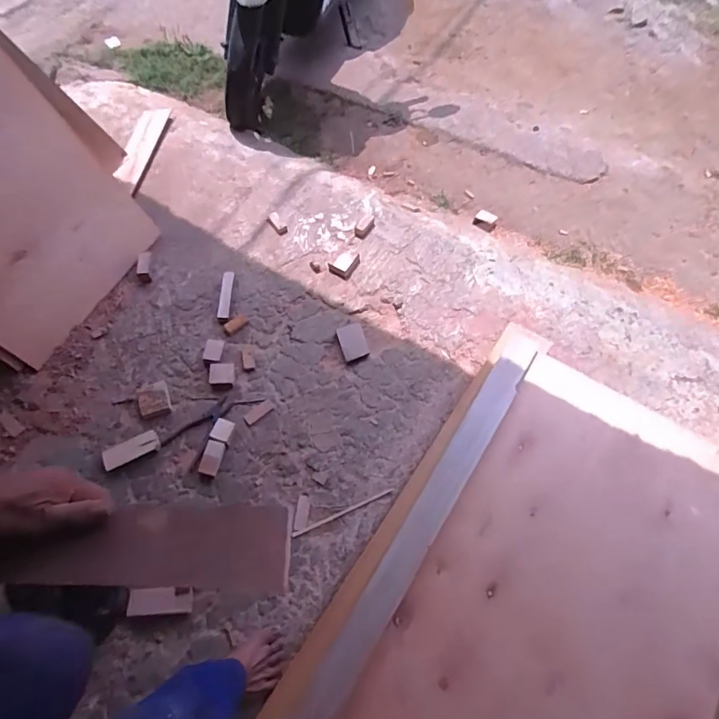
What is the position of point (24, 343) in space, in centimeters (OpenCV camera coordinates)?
(-85.5, -4.0, 119.4)

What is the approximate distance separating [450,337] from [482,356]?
0.340ft

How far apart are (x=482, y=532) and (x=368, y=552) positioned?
251 millimetres

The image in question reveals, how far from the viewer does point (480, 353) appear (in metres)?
1.276

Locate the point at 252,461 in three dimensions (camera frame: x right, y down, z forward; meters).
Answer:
(-0.266, 0.253, 1.156)

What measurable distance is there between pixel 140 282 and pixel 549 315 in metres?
1.174

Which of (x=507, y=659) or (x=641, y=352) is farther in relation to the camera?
(x=641, y=352)

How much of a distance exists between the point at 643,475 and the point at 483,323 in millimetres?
533

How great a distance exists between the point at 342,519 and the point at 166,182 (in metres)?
1.231

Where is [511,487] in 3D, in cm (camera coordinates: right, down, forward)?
(33.7, 28.5, 104.1)

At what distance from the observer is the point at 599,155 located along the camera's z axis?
1760 millimetres

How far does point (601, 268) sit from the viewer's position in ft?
4.945

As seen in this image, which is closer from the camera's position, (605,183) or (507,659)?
(507,659)

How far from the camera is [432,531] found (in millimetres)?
976

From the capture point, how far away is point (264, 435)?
1.182 m

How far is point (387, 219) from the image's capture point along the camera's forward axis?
1500 millimetres

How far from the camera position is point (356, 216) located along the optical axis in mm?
1491

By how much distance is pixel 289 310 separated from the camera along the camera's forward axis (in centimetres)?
135.3

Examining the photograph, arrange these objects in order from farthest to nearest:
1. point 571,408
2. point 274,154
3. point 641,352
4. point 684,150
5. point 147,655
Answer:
1. point 684,150
2. point 274,154
3. point 641,352
4. point 571,408
5. point 147,655

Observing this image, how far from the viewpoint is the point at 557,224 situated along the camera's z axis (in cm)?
159.6

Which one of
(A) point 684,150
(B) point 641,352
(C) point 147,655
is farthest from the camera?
(A) point 684,150

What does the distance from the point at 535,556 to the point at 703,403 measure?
0.635 m

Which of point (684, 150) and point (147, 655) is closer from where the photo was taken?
point (147, 655)
